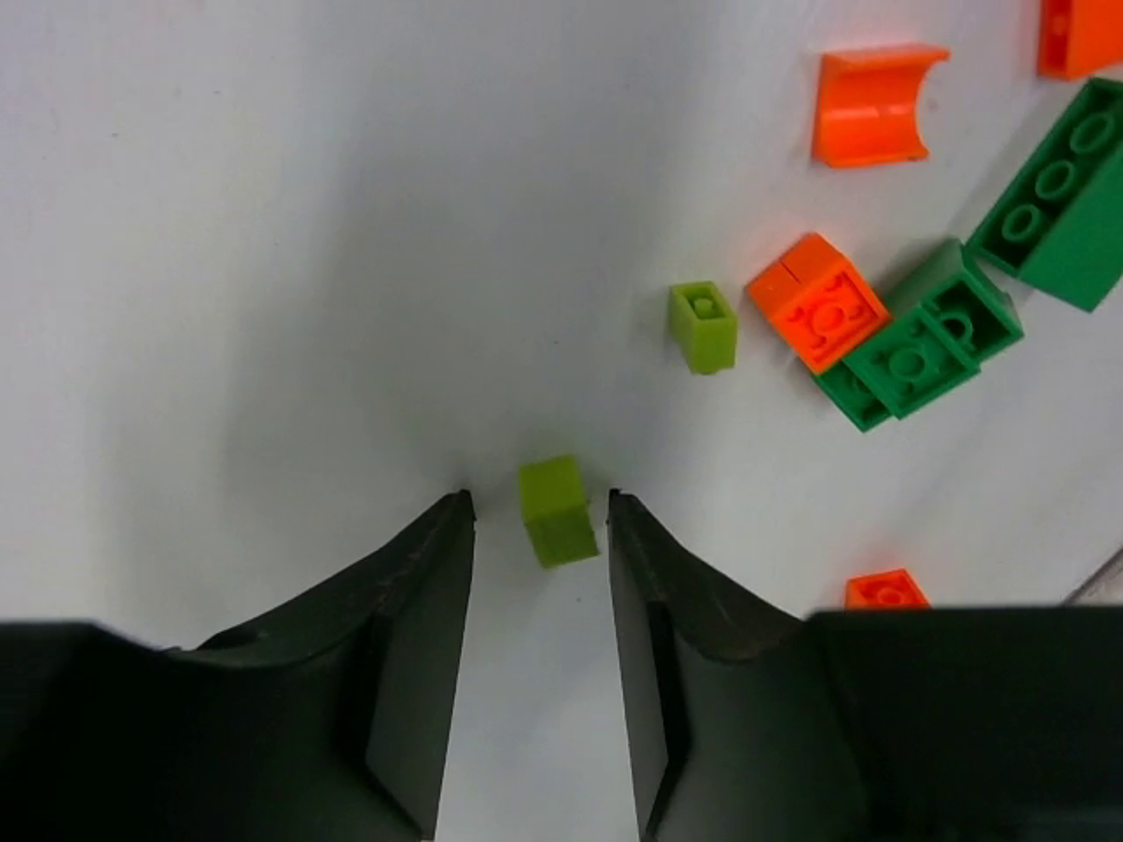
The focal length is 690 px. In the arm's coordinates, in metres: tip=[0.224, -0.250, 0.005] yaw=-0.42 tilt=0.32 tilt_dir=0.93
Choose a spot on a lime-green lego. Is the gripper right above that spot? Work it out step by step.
Lime-green lego: at (704, 320)
Going straight down, the gripper lands at: (536, 507)
Offset right in the image ≈ 0.029 m
Offset up in the image ≈ 0.048 m
Image right, in the arm's axes = (cos(yaw), sin(yaw)) = (cos(-0.42), sin(-0.42)) = (0.913, -0.408)
Image up, in the arm's axes = (-sin(yaw), cos(yaw)) = (0.408, 0.913)
Move = offset right × image right + offset up × image up = 0.029 × (0.913, -0.408) + 0.048 × (0.408, 0.913) = (0.046, 0.032) m
New position = tip + move = (0.224, -0.250) + (0.046, 0.032) = (0.270, -0.218) m
Distance to move = √(0.046² + 0.032²) = 0.056 m
Lined up (within 0.02 m)? 0.056 ≥ 0.02, so no
